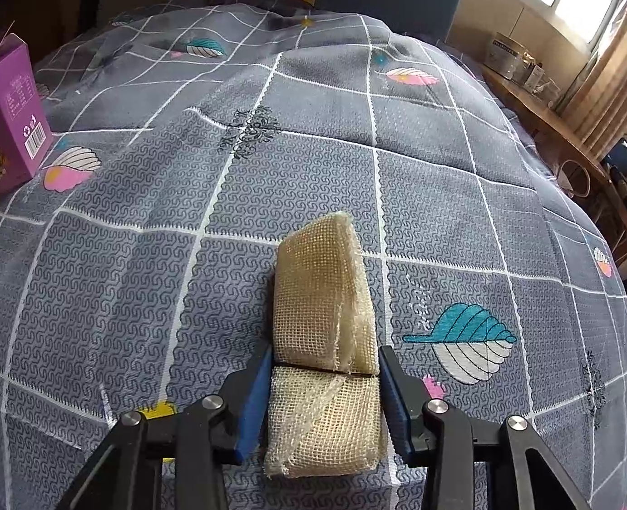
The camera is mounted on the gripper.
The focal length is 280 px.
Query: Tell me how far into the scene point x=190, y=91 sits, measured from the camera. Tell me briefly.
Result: From the viewpoint of this photo, point x=190, y=91 is 23.2 cm away.
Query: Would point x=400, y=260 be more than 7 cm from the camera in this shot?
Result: yes
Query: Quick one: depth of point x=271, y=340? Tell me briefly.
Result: In camera coordinates, point x=271, y=340 has a depth of 12.4 cm.
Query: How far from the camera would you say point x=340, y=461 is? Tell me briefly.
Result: From the viewpoint of this photo, point x=340, y=461 is 7.8 cm away.
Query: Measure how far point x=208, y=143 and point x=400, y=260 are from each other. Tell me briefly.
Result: Point x=208, y=143 and point x=400, y=260 are 16.0 cm apart.
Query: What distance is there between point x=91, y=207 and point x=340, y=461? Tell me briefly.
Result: From point x=91, y=207 to point x=340, y=461 it is 19.6 cm.
